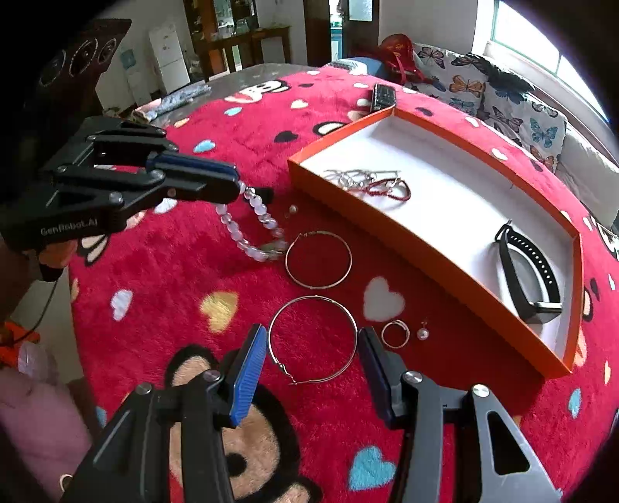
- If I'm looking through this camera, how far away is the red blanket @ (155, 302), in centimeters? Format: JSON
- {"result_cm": 16.4}
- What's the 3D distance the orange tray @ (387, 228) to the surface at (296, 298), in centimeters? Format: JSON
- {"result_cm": 8.0}
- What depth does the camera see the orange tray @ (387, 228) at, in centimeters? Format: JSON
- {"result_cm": 16.1}
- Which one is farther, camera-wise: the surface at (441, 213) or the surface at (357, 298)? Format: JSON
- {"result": "surface at (441, 213)"}
